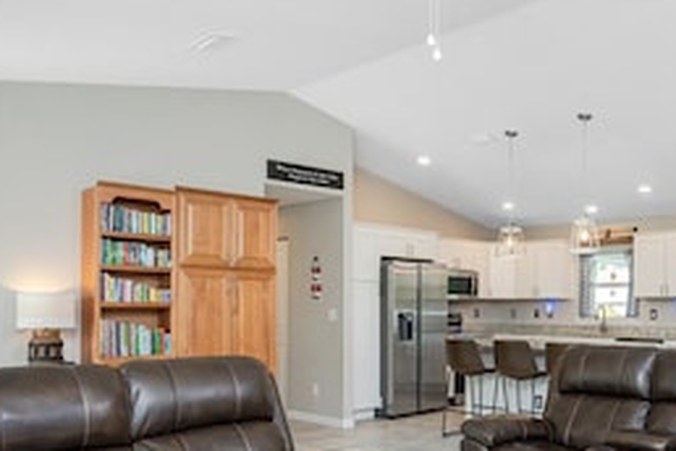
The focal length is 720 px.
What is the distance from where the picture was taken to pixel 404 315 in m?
8.11

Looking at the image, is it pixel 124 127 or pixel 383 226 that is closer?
pixel 124 127

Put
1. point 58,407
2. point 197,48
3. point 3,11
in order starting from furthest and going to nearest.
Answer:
1. point 197,48
2. point 3,11
3. point 58,407

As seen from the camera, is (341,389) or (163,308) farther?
(341,389)

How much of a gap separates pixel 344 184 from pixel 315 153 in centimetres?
45

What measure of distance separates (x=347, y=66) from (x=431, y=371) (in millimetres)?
3904

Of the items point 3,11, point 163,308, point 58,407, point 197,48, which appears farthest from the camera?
point 163,308

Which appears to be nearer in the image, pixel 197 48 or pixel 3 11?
pixel 3 11

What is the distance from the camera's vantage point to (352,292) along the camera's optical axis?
7550mm

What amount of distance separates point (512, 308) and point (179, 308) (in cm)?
526

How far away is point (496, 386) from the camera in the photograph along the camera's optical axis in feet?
24.3

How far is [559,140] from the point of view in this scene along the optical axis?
6.79 meters

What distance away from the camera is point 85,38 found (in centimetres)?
464

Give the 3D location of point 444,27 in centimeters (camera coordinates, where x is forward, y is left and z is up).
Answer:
(496, -76, 133)

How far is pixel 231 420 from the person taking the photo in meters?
3.10

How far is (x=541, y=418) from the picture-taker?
13.1 ft

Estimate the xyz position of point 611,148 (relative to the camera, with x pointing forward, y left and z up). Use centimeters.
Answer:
(670, -269, 75)

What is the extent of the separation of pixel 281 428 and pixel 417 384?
5.13 meters

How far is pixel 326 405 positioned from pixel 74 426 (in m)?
5.15

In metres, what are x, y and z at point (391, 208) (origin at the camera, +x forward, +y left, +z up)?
(8.67, -0.71, 0.18)

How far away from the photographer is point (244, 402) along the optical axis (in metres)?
3.15

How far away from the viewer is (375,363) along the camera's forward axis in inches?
316

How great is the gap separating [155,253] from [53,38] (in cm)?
190
